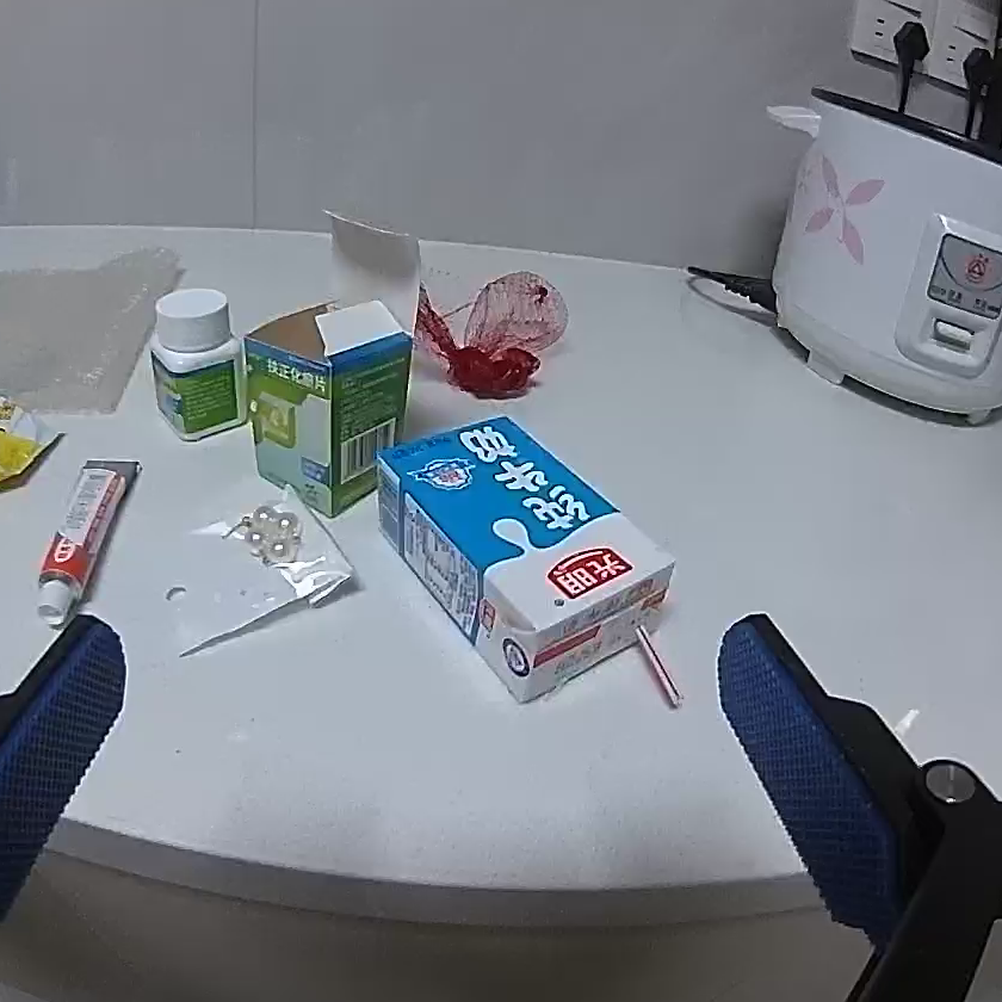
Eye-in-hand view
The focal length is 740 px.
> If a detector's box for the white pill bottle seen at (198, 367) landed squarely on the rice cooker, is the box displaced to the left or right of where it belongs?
right
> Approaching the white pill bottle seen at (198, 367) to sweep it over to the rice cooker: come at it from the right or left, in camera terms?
left
